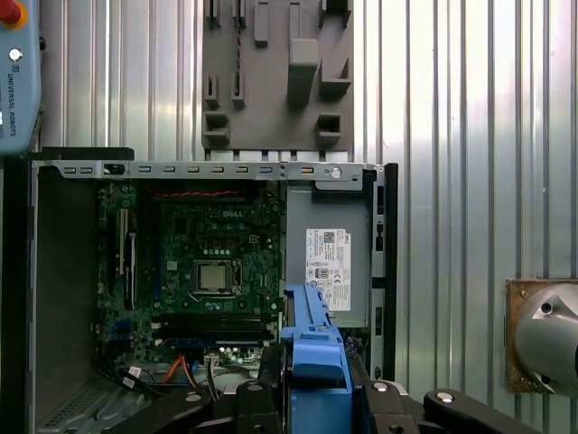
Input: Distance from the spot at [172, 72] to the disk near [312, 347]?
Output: 18.6 inches
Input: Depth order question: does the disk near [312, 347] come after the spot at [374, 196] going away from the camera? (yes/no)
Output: no
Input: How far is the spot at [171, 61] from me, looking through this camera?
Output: 19.4 inches
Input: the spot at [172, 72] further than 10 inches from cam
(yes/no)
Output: yes
